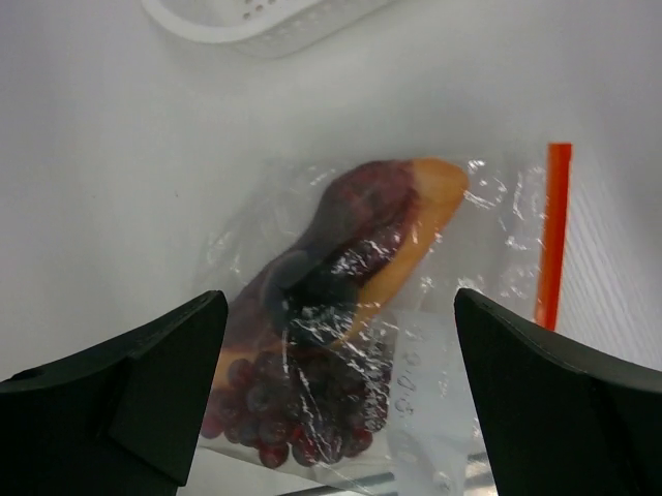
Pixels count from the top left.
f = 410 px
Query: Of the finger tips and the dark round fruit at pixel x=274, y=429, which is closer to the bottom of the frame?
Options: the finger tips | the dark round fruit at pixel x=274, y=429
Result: the dark round fruit at pixel x=274, y=429
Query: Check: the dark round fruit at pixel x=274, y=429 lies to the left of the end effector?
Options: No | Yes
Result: Yes
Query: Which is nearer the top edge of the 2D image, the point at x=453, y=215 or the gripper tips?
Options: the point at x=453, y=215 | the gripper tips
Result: the point at x=453, y=215
